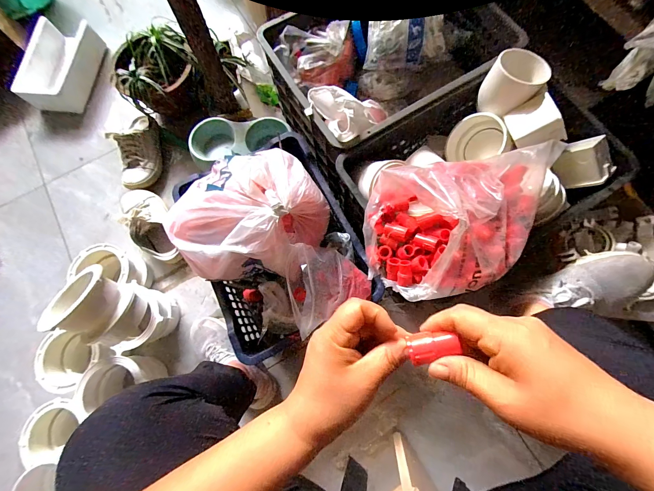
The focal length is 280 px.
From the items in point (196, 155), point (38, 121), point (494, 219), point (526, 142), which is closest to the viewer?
point (494, 219)

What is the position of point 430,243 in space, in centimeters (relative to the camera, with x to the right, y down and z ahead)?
(16.5, -0.2, 44.7)

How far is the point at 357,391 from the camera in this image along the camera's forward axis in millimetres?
209

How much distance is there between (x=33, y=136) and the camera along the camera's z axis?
3.085 feet

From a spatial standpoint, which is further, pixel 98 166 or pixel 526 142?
pixel 98 166

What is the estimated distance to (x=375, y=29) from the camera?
652 millimetres

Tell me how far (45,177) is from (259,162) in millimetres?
909

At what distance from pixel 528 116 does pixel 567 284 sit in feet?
1.033

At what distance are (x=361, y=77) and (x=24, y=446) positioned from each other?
1057 millimetres

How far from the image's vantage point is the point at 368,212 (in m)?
0.476

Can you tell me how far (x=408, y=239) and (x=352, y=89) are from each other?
43.7cm

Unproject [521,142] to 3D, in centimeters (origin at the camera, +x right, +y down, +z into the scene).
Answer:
(37.2, -19.7, 53.6)

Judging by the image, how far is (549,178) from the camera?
50.6cm

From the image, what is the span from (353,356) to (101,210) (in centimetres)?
102.7

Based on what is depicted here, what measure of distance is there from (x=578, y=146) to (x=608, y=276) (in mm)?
244

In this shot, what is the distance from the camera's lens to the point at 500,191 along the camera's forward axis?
0.455m

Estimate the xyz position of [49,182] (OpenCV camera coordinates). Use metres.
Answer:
(-0.883, -0.201, 0.895)

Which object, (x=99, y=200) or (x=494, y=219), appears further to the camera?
(x=99, y=200)

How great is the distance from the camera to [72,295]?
0.570 meters

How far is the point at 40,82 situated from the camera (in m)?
0.928

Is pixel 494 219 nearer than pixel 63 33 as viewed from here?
Yes

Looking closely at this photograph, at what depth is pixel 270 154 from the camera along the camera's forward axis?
0.529 meters

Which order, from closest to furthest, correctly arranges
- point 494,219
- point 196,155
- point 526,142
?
1. point 494,219
2. point 526,142
3. point 196,155
